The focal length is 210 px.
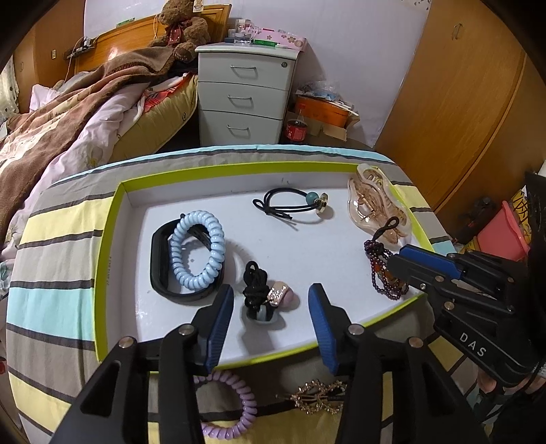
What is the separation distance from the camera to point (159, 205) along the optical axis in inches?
7.03

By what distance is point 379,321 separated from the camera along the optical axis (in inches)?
5.86

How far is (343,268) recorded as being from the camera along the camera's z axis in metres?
0.171

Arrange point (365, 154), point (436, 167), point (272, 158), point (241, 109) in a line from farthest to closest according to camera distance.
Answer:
point (241, 109) > point (436, 167) > point (365, 154) > point (272, 158)

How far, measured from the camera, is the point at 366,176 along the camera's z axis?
197mm

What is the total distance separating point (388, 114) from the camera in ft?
3.365

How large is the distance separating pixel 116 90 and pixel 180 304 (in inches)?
28.81

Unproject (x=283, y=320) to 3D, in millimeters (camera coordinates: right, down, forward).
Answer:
(9, 60, 140)

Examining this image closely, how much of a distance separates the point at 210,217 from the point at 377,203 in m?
0.149

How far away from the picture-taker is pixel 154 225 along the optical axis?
166 mm

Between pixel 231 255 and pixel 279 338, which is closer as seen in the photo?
pixel 279 338

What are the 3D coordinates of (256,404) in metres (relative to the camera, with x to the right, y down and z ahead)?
(-0.009, 0.110, 0.104)

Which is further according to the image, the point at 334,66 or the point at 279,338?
the point at 334,66

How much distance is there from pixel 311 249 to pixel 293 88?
1168 mm

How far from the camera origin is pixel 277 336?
0.433 ft

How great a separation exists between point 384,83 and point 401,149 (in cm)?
47.3

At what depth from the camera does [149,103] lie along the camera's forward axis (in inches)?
21.72

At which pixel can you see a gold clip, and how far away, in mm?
(317, 396), 110 mm

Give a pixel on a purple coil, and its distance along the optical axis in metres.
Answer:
(235, 403), 0.103 metres
